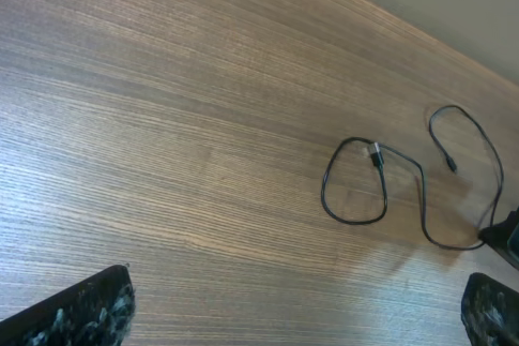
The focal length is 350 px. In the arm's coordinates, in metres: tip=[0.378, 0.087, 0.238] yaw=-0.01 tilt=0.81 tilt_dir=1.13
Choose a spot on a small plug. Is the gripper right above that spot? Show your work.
Small plug: pixel (374, 148)
Spot straight below the gripper: (188, 264)
Gap right in the image ≈ 0.215 m
Gap up in the image ≈ 0.142 m
Image right, in the arm's axes = (cos(yaw), sin(yaw)) = (cos(-0.01), sin(-0.01)) = (1.000, -0.010)
Image up, in the arm's axes = (-sin(yaw), cos(yaw)) = (0.010, 1.000)
Move = gap right × image right + gap up × image up = 0.215 × (1.000, -0.010) + 0.142 × (0.010, 1.000) = (0.216, 0.140) m
New position = tip + move = (0.378, 0.087) + (0.216, 0.140) = (0.594, 0.227) m
Distance to move = √(0.216² + 0.140²) = 0.257 m
Lined up (within 0.02 m)? 0.257 ≥ 0.02, so no
